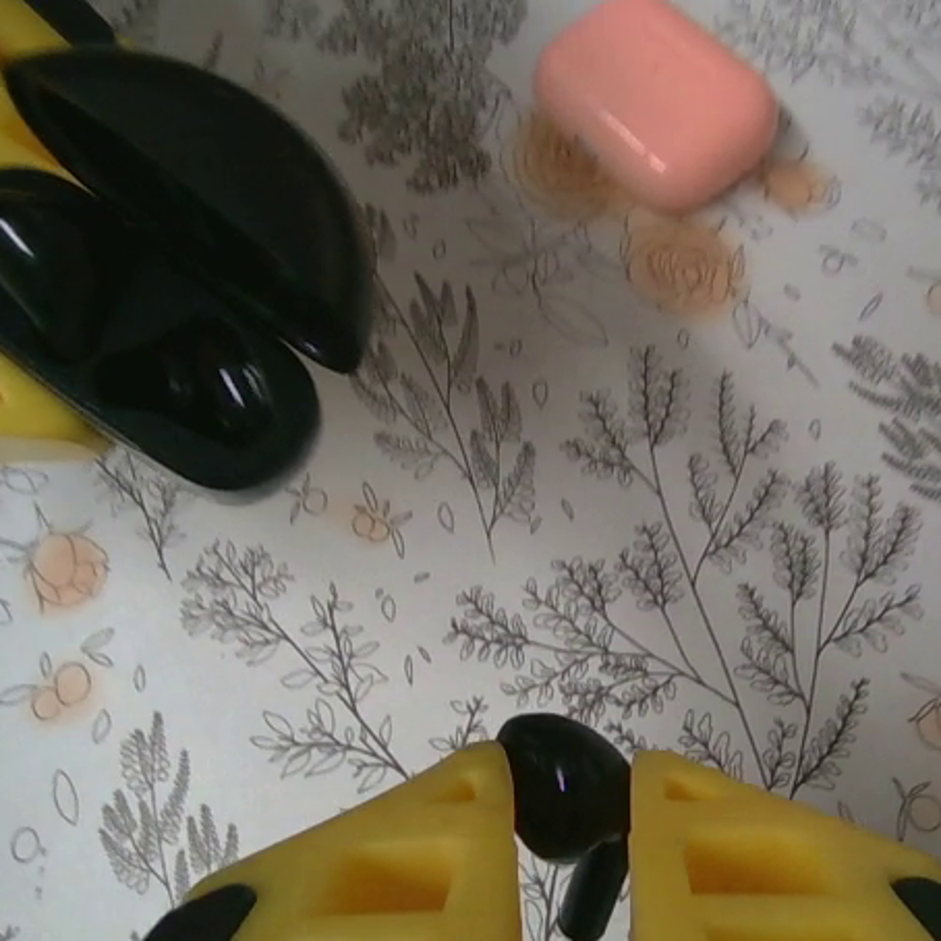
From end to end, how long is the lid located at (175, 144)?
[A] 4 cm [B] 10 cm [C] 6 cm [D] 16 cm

A

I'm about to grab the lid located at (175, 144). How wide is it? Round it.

2 cm

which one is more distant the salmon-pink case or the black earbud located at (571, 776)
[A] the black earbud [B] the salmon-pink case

B

